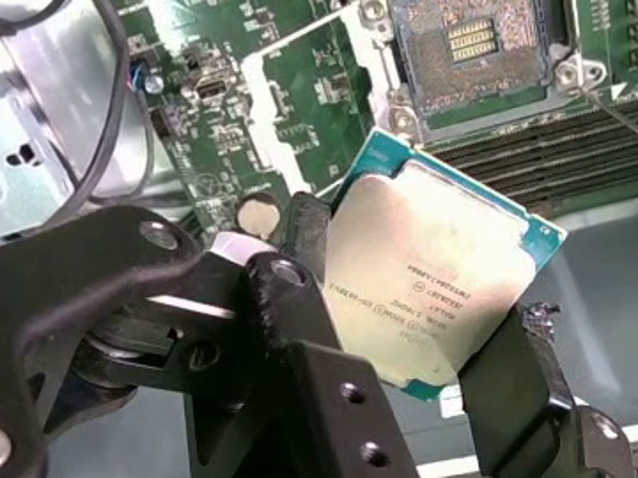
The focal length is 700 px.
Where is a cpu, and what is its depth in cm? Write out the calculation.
Position in the image: (436, 292)
Edges: (330, 223), (502, 321)
Size in the image = √((502 - 330)² + (321 - 223)²) = 198 px
Physical size ≈ 4.1 cm
Depth = focal length × physical size / size in the image = 700 × 4.1 / 198 = 14.5 cm
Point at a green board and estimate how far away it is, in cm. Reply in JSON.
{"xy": [314, 7], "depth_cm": 28.2}
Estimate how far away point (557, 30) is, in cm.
28.3
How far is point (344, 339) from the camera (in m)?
0.152
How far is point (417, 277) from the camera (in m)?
0.144
